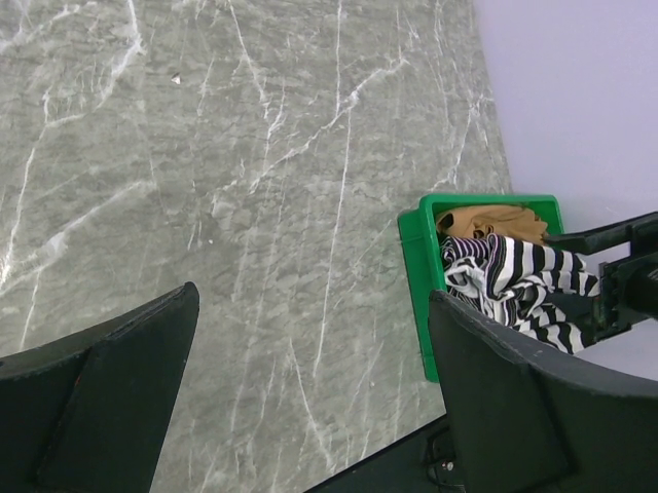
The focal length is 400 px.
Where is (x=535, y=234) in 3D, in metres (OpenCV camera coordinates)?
(0.345, -0.024, 0.665)

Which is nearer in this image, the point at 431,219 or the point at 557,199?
the point at 431,219

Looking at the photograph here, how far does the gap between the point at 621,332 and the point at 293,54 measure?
49.4cm

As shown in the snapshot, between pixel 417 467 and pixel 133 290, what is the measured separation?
0.386m

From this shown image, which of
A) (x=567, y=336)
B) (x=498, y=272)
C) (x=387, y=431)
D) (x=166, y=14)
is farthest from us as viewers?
(x=567, y=336)

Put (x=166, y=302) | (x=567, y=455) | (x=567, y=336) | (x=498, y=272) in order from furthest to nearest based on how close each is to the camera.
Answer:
(x=567, y=336) > (x=498, y=272) > (x=166, y=302) > (x=567, y=455)

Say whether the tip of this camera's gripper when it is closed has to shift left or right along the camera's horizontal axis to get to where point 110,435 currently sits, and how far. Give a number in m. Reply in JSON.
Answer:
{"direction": "left", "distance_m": 0.044}

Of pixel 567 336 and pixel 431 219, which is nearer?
pixel 431 219

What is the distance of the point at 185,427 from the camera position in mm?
336

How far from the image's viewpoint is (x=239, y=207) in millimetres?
399

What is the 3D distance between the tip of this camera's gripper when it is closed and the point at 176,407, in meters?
0.248

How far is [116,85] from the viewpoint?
13.66 inches

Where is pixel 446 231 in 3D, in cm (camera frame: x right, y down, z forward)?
(15.6, -2.3, 52.7)

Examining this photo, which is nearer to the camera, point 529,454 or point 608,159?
point 529,454

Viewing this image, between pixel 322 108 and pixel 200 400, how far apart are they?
34.9 cm

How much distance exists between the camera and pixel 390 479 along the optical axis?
1.488ft

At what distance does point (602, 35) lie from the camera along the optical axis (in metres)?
0.638

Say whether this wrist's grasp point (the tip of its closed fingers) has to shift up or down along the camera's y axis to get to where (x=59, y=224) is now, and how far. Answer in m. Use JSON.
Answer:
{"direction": "up", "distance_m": 0.037}

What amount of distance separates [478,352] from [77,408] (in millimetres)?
90

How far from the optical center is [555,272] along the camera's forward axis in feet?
1.851

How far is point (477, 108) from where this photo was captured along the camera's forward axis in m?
0.713

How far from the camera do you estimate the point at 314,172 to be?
46.4 cm

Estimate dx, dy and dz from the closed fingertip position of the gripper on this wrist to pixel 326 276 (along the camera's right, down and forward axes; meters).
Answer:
(0.005, 0.013, 0.301)

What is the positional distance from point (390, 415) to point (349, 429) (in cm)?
6.3

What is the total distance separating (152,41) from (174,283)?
8.98 inches

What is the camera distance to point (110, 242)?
0.324 metres

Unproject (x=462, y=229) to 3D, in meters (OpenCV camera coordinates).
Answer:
(0.178, -0.026, 0.530)
